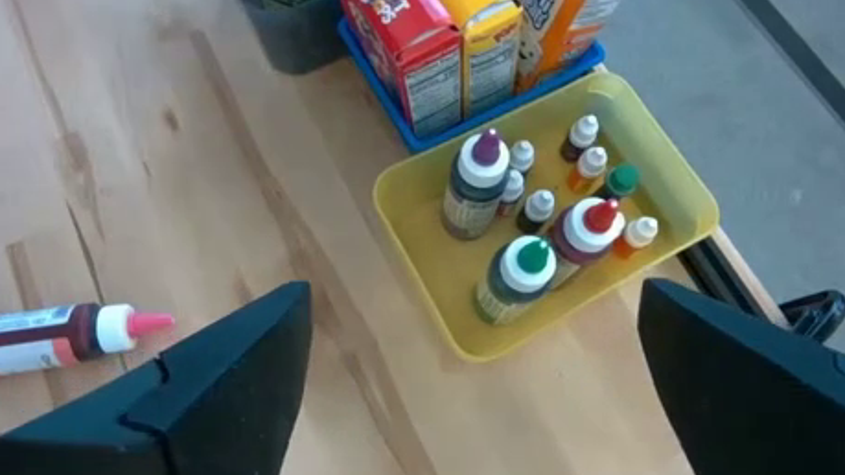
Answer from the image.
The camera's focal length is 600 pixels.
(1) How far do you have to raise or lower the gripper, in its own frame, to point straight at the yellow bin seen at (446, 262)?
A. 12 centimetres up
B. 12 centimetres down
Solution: B.
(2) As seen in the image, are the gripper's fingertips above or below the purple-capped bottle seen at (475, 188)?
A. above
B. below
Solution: B.
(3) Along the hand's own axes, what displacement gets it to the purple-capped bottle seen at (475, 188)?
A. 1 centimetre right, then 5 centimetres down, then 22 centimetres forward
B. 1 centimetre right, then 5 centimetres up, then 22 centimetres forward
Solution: A.
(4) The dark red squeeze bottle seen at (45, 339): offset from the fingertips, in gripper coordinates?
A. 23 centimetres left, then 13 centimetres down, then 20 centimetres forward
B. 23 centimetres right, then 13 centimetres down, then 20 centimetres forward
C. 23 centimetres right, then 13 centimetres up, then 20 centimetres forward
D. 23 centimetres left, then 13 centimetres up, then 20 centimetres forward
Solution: A.
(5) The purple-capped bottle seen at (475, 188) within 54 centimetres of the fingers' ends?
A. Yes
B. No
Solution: A.
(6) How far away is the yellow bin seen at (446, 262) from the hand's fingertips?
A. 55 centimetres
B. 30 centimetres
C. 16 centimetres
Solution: B.
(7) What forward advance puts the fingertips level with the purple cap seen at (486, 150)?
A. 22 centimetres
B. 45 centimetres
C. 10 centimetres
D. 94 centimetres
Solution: A.
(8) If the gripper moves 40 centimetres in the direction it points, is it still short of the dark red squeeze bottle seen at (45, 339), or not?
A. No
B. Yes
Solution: A.
